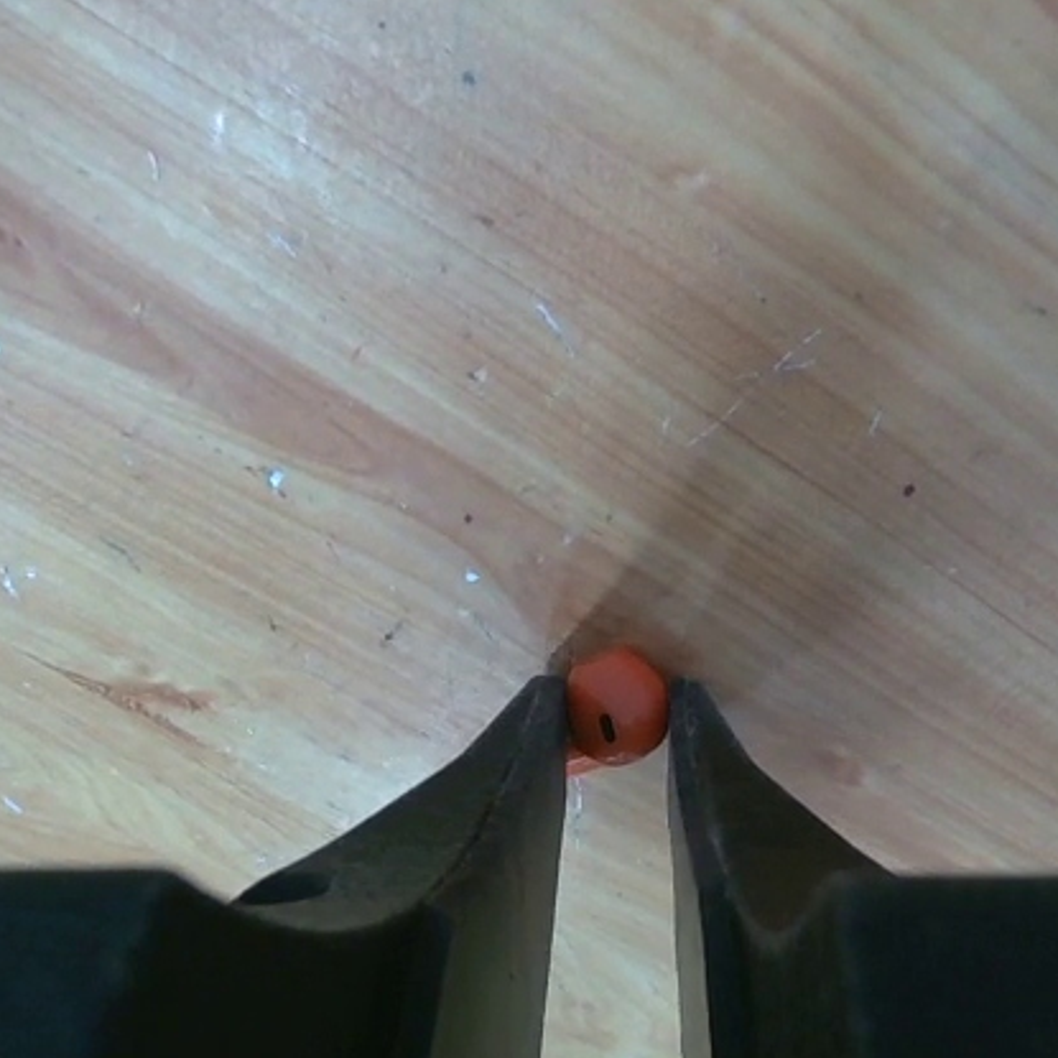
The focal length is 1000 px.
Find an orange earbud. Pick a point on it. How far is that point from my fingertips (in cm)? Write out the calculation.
Where the fingertips would meet: pixel (617, 708), depth: about 14.9 cm
Orange earbud: pixel (613, 692), depth: about 14.1 cm
Forward = object depth - fingertip depth = 14.1 - 14.9 = -0.8 cm
Right of the fingertips: about 0.0 cm
Down from the fingertips: about -0.3 cm
Distance = sqrt(forward^2 + right^2 + down^2) = sqrt((-0.8)^2 + 0.0^2 + (-0.3)^2) = 0.9 cm
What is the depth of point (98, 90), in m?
0.109
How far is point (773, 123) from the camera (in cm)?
10.5
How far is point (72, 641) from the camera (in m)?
0.155
